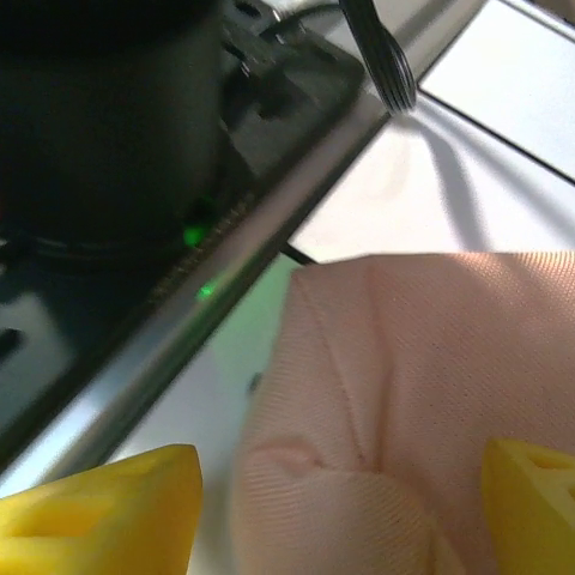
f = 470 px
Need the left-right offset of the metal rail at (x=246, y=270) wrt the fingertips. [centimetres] 2.6 centimetres to the left.
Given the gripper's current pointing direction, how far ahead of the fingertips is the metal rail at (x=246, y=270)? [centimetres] About 5.9 centimetres.
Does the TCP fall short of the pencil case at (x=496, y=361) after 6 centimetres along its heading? No.
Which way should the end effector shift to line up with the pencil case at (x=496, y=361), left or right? Right.
